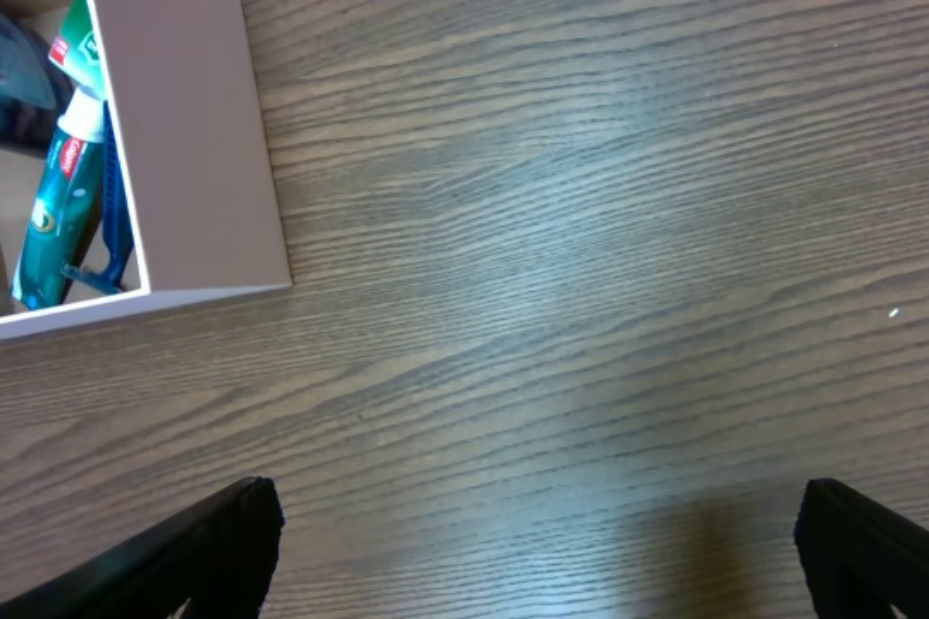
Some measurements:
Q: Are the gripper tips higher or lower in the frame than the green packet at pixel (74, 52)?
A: lower
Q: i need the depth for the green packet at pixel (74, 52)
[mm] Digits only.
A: 288
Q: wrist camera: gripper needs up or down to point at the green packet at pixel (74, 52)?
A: up
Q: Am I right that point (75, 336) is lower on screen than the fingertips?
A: no
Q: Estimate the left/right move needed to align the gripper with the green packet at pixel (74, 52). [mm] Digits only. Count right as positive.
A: -239
